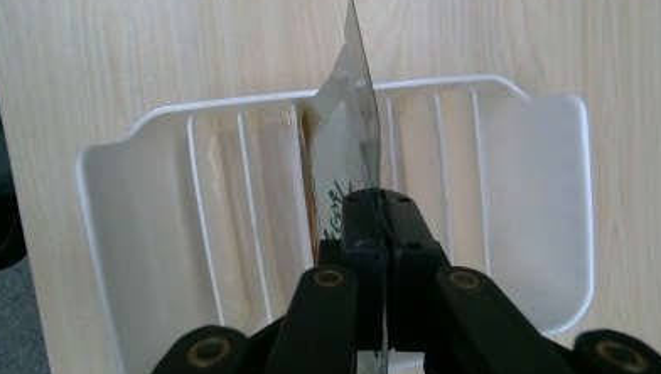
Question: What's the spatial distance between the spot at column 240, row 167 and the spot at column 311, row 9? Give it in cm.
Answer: My estimate is 11.6cm.

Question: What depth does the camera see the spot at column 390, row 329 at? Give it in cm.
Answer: The depth is 8.0cm.

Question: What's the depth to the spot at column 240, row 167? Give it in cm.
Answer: Approximately 24.8cm.

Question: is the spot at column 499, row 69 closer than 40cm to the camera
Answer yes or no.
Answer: Yes.

